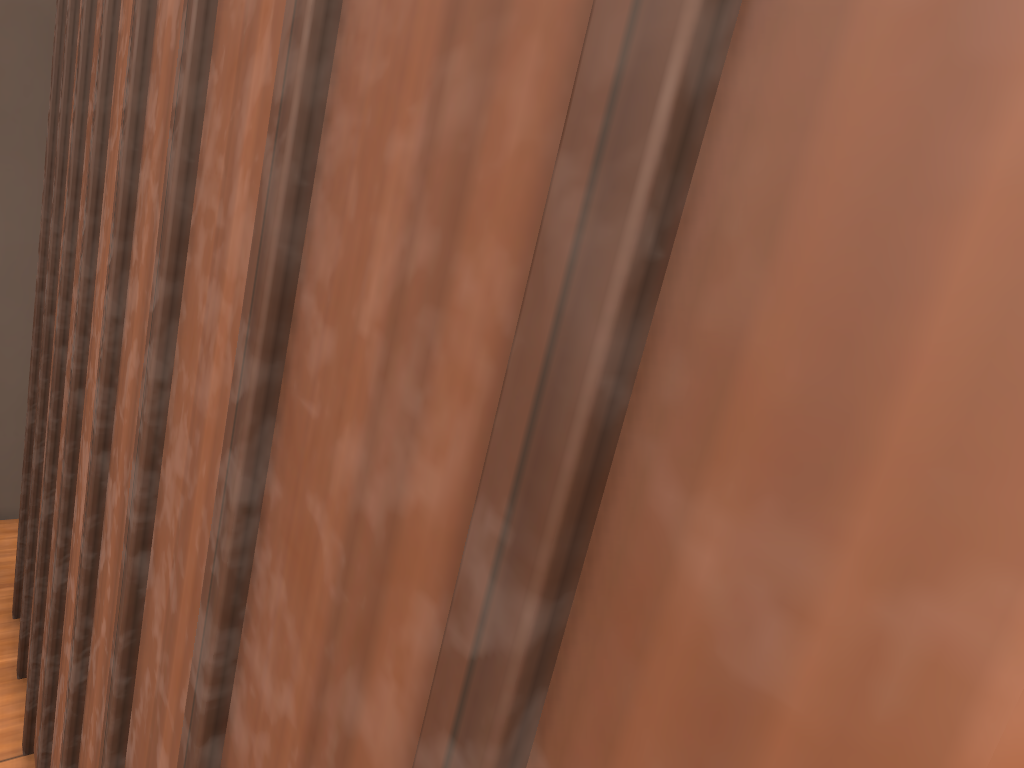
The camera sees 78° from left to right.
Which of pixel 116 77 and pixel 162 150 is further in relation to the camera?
pixel 116 77

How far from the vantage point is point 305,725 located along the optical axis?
0.880 feet

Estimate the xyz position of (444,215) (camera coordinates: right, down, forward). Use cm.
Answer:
(-2.2, -5.4, 20.4)

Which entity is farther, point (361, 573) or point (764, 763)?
point (361, 573)

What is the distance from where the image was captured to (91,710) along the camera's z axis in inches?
26.06

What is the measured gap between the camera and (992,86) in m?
0.10

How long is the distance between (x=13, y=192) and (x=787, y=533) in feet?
6.27

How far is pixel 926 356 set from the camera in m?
0.10

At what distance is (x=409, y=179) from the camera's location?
221mm

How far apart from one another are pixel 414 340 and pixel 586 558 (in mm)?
98

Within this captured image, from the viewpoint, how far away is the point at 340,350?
0.26m

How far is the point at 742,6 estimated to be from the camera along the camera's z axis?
0.417ft

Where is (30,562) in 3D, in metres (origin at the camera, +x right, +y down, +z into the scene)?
(-0.883, 0.327, 1.162)

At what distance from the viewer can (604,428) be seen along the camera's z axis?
5.60 inches

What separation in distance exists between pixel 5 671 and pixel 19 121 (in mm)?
1199

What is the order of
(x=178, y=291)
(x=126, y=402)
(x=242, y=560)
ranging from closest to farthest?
(x=242, y=560), (x=178, y=291), (x=126, y=402)

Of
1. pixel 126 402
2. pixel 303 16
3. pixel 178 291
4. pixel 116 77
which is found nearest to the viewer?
pixel 303 16

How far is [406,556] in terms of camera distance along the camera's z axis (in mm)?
213

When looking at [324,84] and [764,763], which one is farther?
[324,84]

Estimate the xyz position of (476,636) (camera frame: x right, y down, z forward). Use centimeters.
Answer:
(-0.9, 6.4, 16.1)

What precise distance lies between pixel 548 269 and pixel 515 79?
6.9 centimetres

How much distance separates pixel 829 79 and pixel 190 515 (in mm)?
423

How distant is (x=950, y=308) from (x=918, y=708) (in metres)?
0.06
